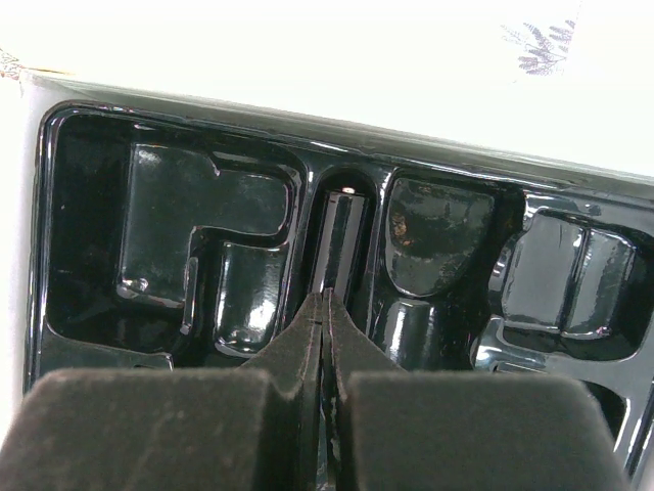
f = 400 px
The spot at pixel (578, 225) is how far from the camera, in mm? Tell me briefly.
The distance from the camera to the spot at pixel (578, 225) is 159 mm.
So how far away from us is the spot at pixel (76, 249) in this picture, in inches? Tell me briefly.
The z-distance from the camera to the spot at pixel (76, 249) is 6.9 in.
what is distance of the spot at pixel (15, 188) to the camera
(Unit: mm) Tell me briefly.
Along the camera's viewing axis, the spot at pixel (15, 188) is 154 mm out.
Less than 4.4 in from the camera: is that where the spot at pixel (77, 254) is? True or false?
False.
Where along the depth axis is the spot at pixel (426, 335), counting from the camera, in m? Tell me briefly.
Looking through the camera, the spot at pixel (426, 335) is about 0.191 m away.
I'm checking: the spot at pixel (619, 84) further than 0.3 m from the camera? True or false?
False.
